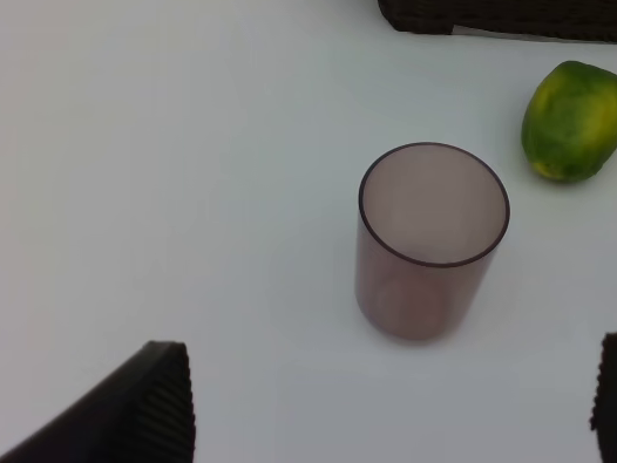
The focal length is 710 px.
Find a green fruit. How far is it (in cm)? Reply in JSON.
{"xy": [576, 120], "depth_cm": 42.8}
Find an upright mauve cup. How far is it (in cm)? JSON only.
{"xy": [432, 239], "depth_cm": 38.6}
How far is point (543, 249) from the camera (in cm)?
43.7
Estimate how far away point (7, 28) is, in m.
0.507
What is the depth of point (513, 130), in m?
0.490
